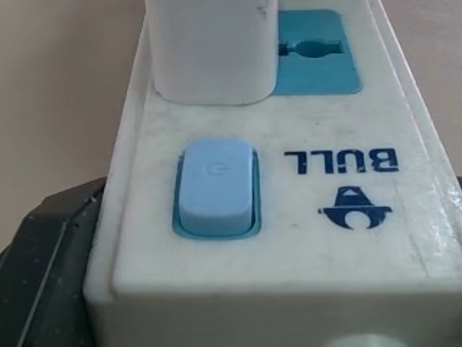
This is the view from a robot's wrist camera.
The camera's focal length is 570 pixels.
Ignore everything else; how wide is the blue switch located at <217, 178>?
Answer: 11 mm.
